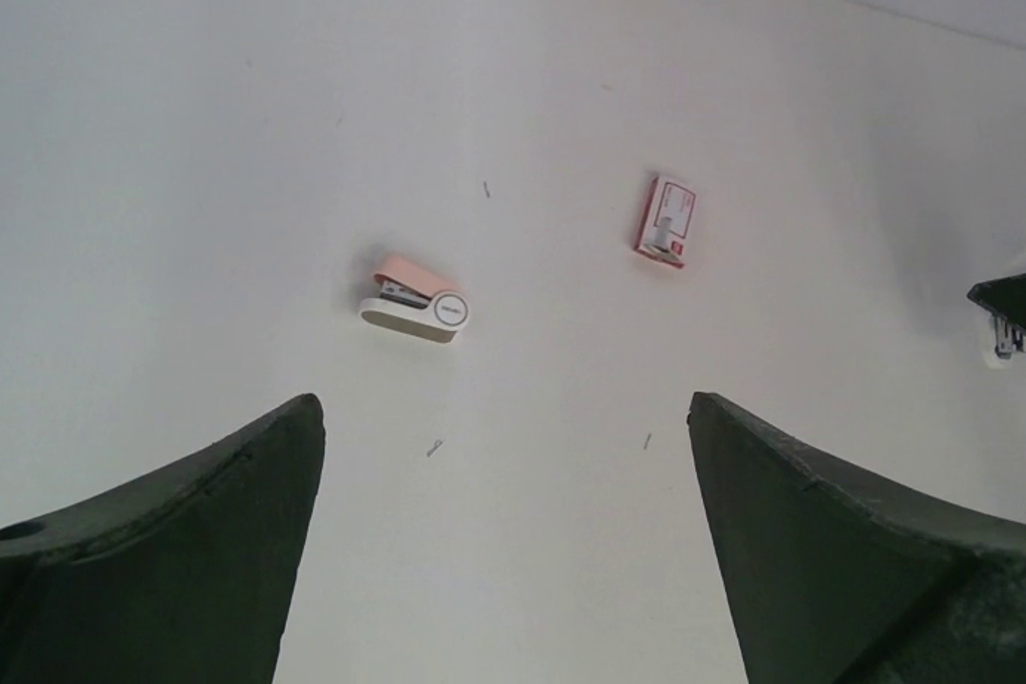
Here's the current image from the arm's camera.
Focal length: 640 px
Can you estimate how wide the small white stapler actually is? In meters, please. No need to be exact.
0.06 m
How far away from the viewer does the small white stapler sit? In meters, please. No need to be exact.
0.40 m
